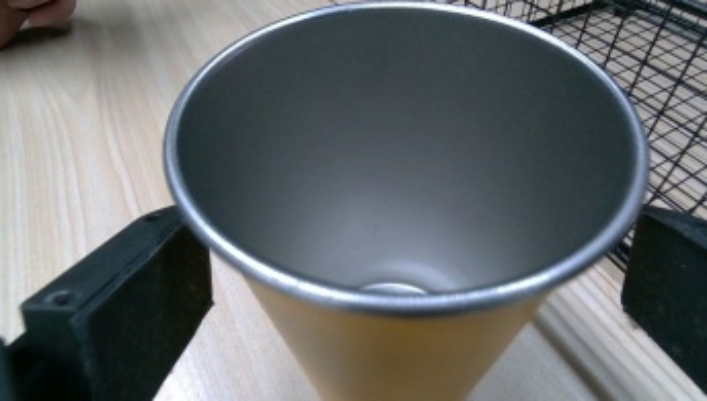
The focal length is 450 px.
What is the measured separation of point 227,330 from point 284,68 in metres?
0.109

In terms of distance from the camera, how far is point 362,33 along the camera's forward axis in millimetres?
114

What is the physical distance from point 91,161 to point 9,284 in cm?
7.5

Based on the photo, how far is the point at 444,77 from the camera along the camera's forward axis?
118 millimetres

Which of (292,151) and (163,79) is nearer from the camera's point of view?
(292,151)

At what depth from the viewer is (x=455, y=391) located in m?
0.099

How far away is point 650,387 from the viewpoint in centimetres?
15.4

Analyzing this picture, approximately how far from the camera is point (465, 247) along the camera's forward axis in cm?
14.0

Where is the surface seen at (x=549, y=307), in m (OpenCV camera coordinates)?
(0.078, 0.043, 0.176)

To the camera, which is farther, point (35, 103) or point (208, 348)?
point (35, 103)

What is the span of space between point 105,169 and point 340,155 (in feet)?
0.533

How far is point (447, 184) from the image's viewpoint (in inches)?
5.32

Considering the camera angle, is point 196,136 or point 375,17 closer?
point 196,136

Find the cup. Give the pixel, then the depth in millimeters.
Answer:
(410, 144), 133 millimeters

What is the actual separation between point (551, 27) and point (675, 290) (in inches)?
11.48

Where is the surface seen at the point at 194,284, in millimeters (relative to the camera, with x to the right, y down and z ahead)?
(-30, 16, 86)

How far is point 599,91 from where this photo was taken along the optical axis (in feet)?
0.283

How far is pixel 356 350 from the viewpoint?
71 mm
